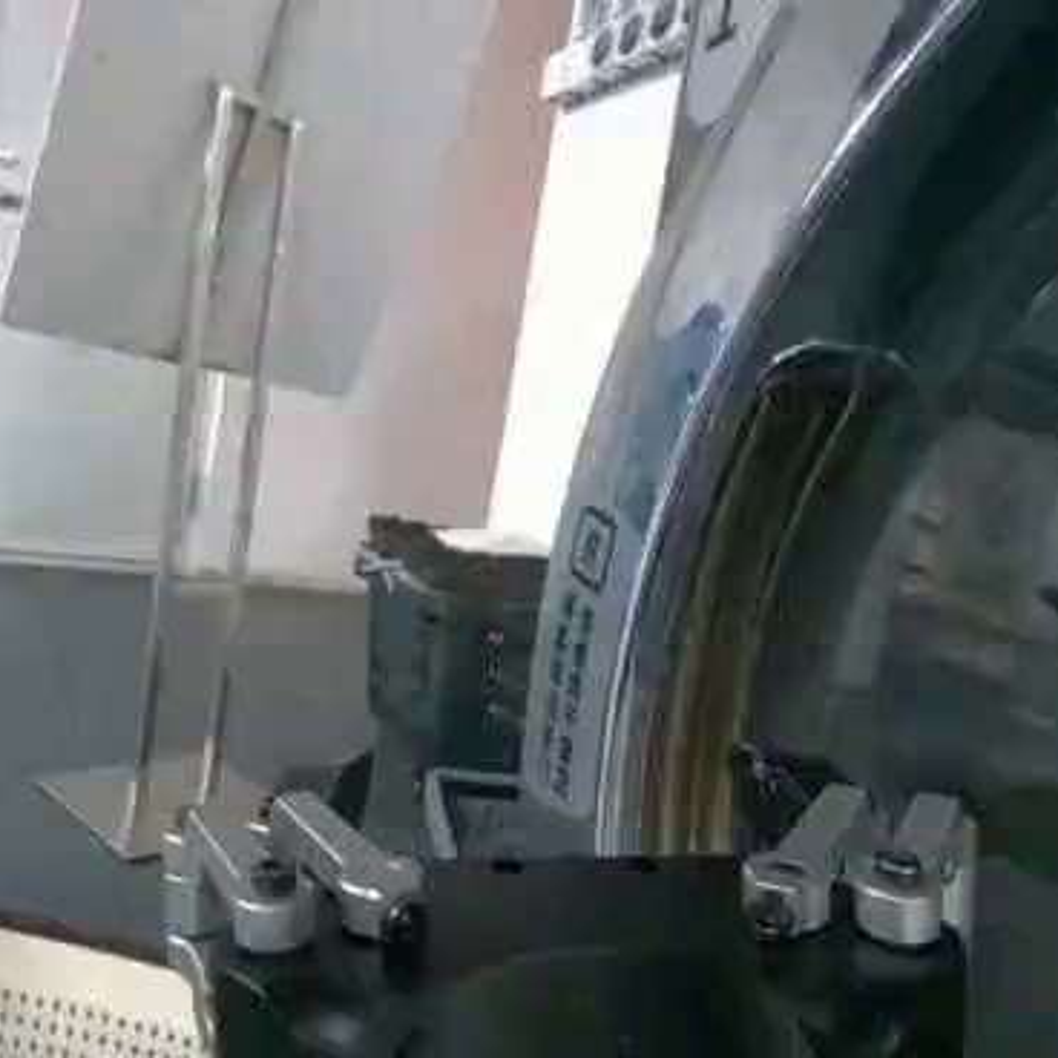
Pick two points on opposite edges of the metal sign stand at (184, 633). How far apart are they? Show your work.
Actual size ≈ 88.4 cm
Opposite edges: (127, 857), (289, 225)
Size in the image = √((289 − 127)² + (857 − 225)²) = 652 px
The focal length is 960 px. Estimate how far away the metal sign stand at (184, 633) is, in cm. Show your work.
Depth = focal length × actual size ÷ size in the image = 960 × 88.4 ÷ 652 = 130.2 cm
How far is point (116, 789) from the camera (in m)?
1.421
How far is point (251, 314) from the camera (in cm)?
133.2
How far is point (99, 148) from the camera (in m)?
1.146
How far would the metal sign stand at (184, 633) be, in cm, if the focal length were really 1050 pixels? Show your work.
Depth = focal length × actual size ÷ size in the image = 1050 × 88.4 ÷ 652 = 142.4 cm
